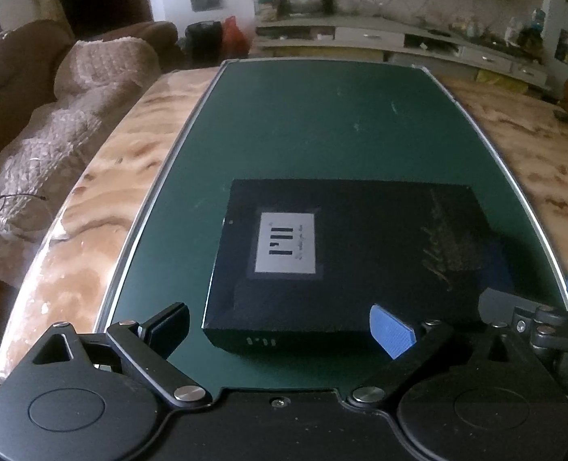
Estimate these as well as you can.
nearest to cam (the green mat @ (x=312, y=126)|the box @ (x=353, y=256)) - the box
depth of the surface at (x=216, y=347) - 24.8 cm
which farther the surface at (x=105, y=54) or the surface at (x=95, y=322) - the surface at (x=105, y=54)
